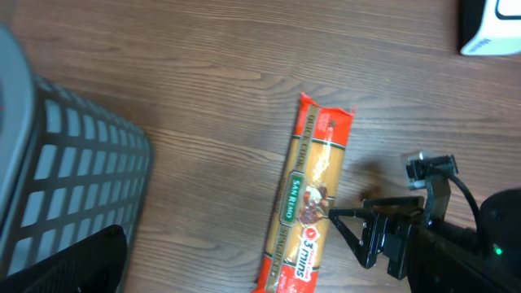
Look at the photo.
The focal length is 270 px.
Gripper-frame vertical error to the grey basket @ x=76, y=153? You'd move 3.6 cm down.
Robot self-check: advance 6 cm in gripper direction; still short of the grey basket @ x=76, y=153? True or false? True.
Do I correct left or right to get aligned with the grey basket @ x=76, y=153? Left, I think.
